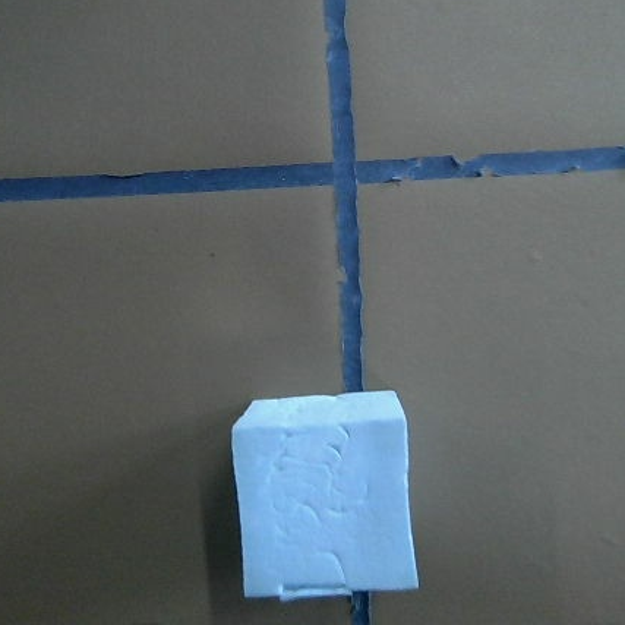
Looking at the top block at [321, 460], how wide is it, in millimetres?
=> 57 mm.
